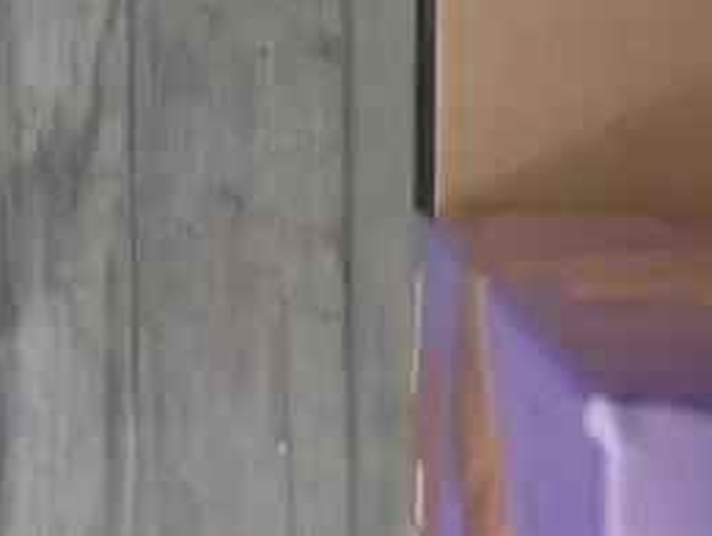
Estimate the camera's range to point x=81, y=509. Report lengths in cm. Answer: about 37 centimeters
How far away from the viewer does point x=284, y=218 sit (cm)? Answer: about 36 centimeters
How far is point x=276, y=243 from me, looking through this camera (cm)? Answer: about 36 centimeters
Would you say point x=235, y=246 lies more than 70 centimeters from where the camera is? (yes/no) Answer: no
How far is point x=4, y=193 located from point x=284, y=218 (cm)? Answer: about 6 centimeters
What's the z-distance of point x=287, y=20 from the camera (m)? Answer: about 0.36 meters
